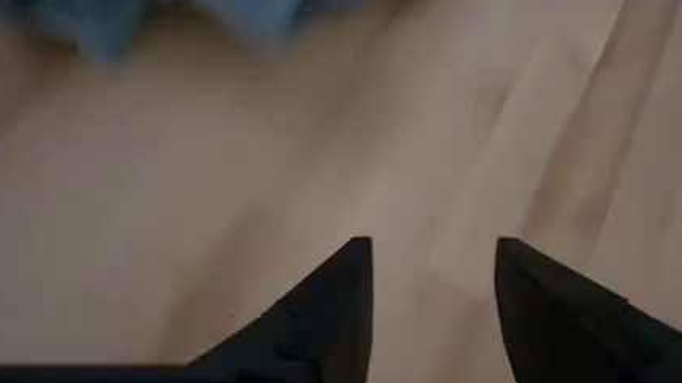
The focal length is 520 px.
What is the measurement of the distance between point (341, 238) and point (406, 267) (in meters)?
0.038

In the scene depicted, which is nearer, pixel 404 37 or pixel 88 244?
pixel 88 244

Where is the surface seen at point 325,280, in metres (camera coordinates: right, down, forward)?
(-0.002, 0.014, 0.084)

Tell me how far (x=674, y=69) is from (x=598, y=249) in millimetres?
166

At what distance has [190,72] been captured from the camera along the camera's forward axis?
0.275 meters

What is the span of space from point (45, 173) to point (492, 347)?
23.6 centimetres

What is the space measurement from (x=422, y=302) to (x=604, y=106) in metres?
0.189

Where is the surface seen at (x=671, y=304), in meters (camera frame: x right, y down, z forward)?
(0.207, 0.071, 0.304)

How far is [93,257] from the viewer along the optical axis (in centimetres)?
24.4

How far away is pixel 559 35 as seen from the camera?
340 mm

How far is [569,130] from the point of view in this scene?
0.321 meters

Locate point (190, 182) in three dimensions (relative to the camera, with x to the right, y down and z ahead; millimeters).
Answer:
(-72, -4, 261)

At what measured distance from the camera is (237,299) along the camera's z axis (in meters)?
0.252

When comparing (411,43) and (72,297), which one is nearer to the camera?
(72,297)

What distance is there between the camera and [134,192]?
25.4 cm

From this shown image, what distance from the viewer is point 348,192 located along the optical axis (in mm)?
276

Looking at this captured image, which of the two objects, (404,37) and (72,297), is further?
(404,37)

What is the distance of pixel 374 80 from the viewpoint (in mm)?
297

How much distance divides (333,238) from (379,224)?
2.6 cm

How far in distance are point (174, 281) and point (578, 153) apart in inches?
9.76

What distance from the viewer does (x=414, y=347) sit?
10.44 inches
